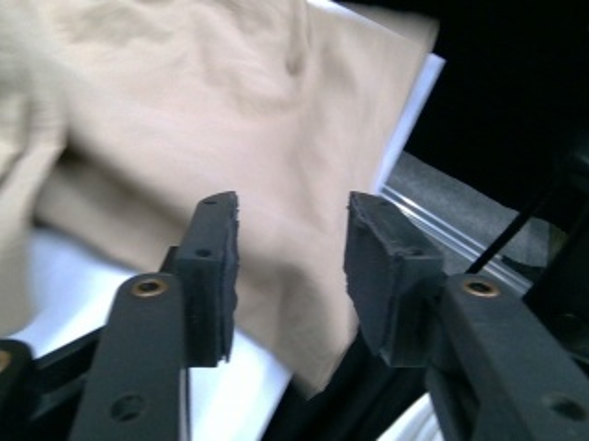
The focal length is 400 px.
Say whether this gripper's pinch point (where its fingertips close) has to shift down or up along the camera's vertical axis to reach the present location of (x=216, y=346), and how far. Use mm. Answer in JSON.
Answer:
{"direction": "down", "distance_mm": 18}

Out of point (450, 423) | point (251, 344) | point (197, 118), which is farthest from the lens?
point (197, 118)

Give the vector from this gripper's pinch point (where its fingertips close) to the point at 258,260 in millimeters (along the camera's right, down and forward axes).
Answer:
(-18, 11, 69)

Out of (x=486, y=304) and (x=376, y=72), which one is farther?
(x=376, y=72)

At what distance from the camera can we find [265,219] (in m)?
0.20

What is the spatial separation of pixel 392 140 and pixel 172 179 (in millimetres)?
157

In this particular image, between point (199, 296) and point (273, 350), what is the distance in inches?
3.96

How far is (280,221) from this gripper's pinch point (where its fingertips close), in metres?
0.09

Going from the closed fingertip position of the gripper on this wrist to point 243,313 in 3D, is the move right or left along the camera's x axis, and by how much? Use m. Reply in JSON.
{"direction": "left", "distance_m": 0.023}

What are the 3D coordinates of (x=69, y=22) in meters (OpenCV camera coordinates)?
(-0.138, -0.121, 0.233)

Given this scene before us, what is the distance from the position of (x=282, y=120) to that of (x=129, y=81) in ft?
0.31

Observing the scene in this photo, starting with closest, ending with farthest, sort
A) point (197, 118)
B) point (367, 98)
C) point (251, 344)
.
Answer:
point (251, 344) → point (197, 118) → point (367, 98)

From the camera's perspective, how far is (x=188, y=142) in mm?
212

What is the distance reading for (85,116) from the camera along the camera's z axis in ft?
0.61

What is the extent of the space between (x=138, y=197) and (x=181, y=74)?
0.10 meters

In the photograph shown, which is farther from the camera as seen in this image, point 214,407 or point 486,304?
point 214,407

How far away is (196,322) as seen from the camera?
0.261 feet

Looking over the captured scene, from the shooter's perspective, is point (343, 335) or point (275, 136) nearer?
point (343, 335)

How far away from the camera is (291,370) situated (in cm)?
16.8

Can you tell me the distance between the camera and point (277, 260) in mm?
185

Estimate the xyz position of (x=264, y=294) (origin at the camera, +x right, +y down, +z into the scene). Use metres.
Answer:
(-0.014, 0.034, 0.181)

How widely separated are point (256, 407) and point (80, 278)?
0.287 ft

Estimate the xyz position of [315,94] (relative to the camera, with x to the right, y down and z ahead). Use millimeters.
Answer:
(14, -85, 271)

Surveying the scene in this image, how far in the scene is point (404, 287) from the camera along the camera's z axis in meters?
0.08

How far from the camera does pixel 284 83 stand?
27.2 cm

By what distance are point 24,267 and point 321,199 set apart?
0.14 m

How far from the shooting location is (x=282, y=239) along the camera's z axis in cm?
19.1
